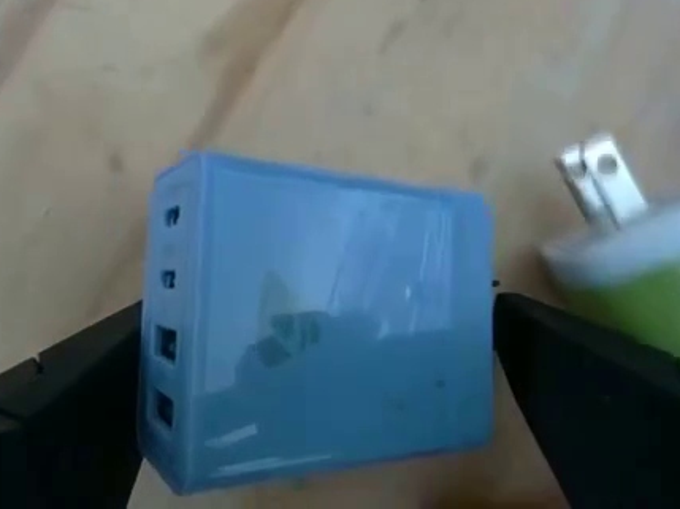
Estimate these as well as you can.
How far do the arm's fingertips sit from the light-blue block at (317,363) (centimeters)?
3.3 centimeters
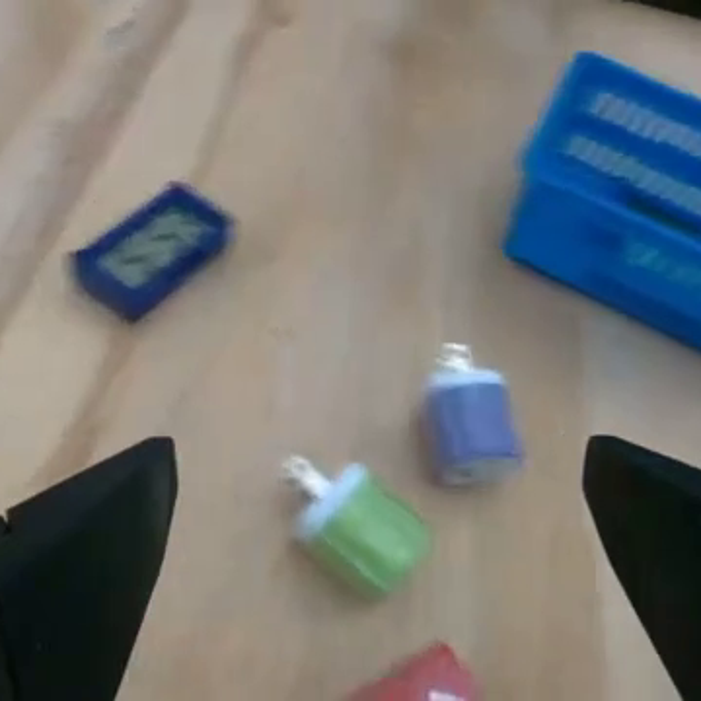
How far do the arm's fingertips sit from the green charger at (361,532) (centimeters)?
8.6 centimeters
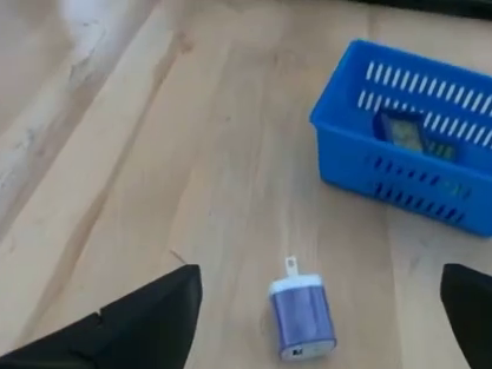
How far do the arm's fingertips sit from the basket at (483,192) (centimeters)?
15.3 centimeters
